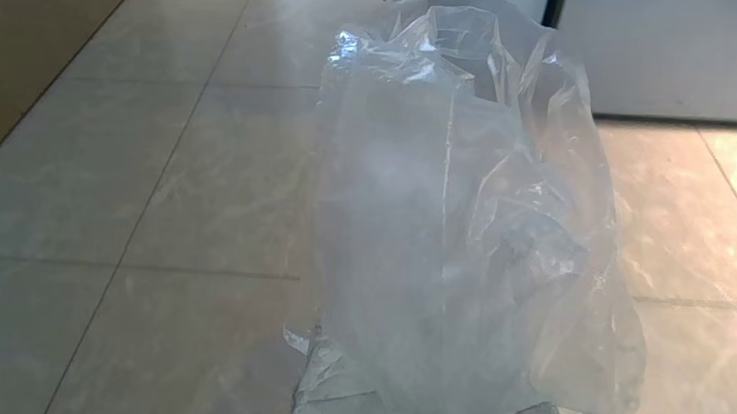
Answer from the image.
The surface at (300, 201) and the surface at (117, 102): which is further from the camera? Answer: The surface at (117, 102) is deeper.
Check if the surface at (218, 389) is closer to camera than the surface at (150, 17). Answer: yes
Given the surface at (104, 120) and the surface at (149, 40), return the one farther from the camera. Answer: The surface at (149, 40) is further.
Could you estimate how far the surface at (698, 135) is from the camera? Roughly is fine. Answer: Around 4 ft.
